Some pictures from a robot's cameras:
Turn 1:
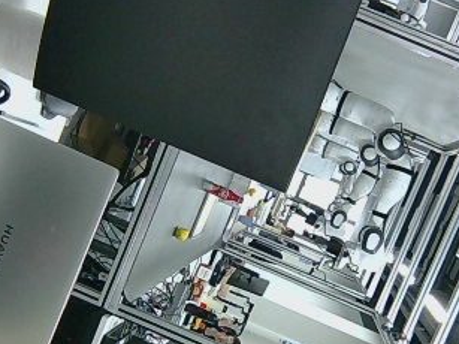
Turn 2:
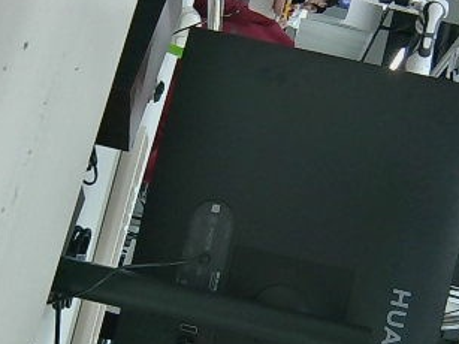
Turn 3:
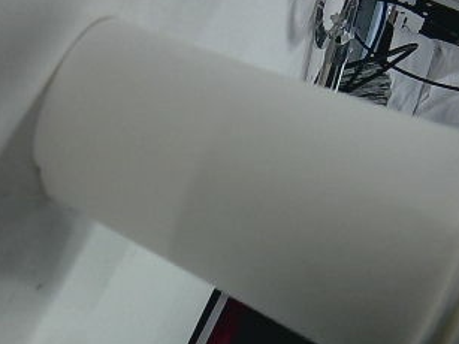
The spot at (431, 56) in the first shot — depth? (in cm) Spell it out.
Two hundred fifteen centimetres
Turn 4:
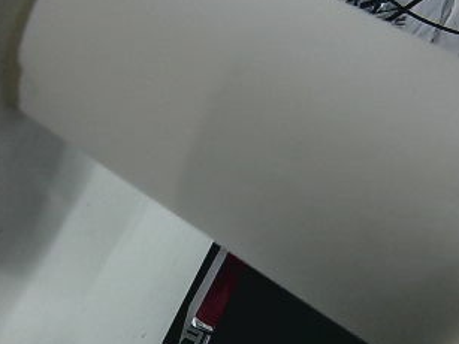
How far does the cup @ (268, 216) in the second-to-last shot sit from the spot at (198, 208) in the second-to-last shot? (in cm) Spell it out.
Two centimetres
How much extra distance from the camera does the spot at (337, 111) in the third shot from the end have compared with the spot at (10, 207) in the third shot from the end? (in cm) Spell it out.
Twenty-seven centimetres
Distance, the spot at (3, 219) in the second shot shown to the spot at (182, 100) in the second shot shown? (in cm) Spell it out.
Thirty-three centimetres
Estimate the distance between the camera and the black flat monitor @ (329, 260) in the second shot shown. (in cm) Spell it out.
Sixty-seven centimetres
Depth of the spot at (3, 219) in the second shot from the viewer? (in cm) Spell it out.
Forty-one centimetres
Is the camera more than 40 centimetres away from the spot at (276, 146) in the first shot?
Yes
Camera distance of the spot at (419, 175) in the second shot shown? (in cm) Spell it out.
Sixty-seven centimetres
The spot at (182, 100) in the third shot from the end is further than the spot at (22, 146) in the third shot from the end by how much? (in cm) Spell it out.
Twenty-nine centimetres
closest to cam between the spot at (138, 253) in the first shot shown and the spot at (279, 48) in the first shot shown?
The spot at (279, 48) in the first shot shown
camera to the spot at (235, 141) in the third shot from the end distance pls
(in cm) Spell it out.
Seventy centimetres
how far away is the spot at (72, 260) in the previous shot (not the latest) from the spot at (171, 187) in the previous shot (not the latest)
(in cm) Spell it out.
Nine centimetres
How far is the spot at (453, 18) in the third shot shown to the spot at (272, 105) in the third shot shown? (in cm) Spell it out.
Sixty-eight centimetres
